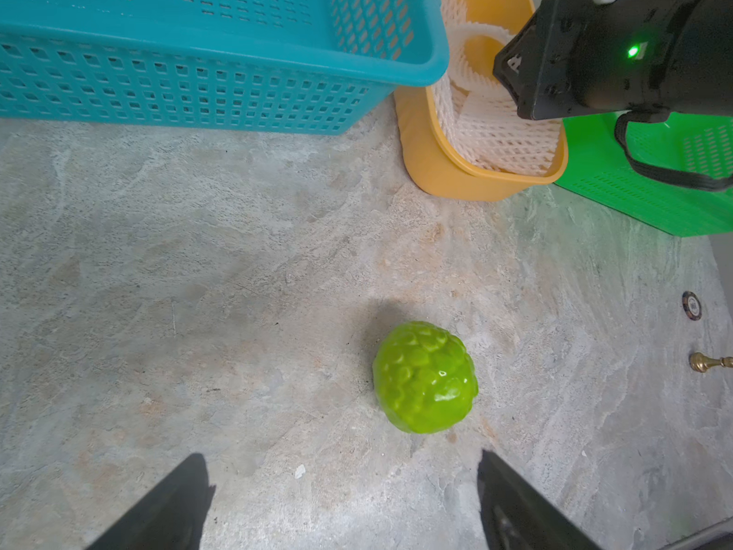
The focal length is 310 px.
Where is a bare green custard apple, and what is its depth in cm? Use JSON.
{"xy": [424, 369], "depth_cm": 20.3}
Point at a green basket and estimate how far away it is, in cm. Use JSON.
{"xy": [696, 143], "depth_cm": 48.4}
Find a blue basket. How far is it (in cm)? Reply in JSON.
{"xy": [266, 62], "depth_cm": 16.1}
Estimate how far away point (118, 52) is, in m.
0.152
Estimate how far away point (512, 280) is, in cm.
33.2
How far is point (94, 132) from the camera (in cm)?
21.6
